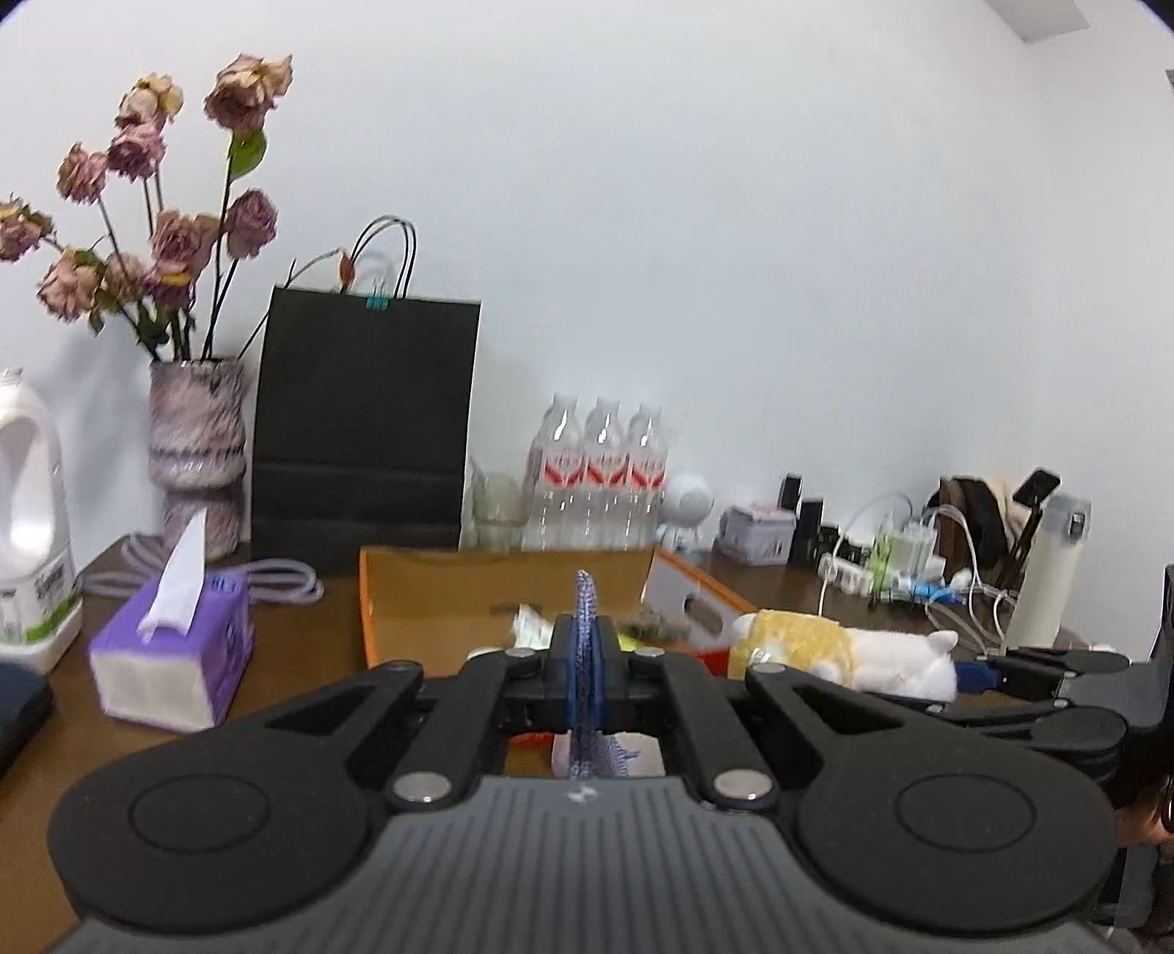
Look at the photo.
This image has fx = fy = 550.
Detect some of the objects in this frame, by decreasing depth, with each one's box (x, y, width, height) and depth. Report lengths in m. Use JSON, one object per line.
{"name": "clear plastic water bottle", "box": [617, 404, 51, 145], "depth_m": 0.783}
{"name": "clear plastic water bottle", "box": [568, 398, 59, 151], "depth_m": 0.760}
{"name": "clear glass cup", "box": [472, 473, 57, 79], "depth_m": 0.744}
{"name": "clear plastic water bottle", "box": [523, 394, 60, 156], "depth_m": 0.730}
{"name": "black paper bag", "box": [251, 288, 229, 286], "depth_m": 0.577}
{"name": "marbled ceramic vase", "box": [148, 360, 99, 200], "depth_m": 0.510}
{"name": "dried pink rose", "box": [225, 189, 52, 70], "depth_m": 0.428}
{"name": "dried pink rose", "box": [142, 262, 53, 47], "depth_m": 0.395}
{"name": "dried pink rose", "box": [152, 209, 67, 75], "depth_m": 0.380}
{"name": "dried pink rose", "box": [205, 54, 87, 80], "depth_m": 0.294}
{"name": "purple tissue box", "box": [89, 569, 164, 163], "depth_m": 0.272}

